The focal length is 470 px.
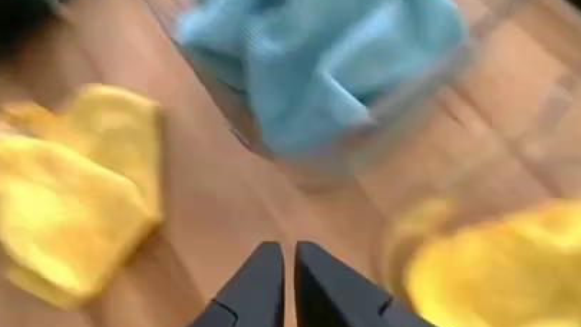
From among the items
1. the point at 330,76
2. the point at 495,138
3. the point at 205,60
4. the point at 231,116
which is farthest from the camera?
the point at 231,116

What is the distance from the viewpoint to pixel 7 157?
1.183 ft

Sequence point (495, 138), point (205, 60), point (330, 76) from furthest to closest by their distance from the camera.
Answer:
point (495, 138), point (205, 60), point (330, 76)

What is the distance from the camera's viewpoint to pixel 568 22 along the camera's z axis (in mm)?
331

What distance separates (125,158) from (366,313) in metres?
0.310

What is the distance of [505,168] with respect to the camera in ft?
1.012

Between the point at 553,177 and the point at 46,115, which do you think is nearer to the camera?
the point at 553,177

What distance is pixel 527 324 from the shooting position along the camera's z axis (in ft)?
0.838

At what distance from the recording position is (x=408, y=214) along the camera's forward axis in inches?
12.25

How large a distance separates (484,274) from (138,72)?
0.304 m

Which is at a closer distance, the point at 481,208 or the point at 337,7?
the point at 337,7

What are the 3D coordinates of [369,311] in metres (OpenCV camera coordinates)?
(0.012, 0.022, 0.071)

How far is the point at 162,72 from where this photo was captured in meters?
0.388

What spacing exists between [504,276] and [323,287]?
232mm

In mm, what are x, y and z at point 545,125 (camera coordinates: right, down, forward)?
(161, -24, 312)

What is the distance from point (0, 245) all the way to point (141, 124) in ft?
0.528

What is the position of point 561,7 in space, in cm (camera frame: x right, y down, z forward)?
(18.2, -10.5, 33.5)

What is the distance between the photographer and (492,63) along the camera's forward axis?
13.10 inches

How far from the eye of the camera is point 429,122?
0.328 m

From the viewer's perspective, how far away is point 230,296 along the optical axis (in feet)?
0.244

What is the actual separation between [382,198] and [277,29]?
0.132 meters

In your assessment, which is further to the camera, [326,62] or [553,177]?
[553,177]

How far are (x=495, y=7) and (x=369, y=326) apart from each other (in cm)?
33.6
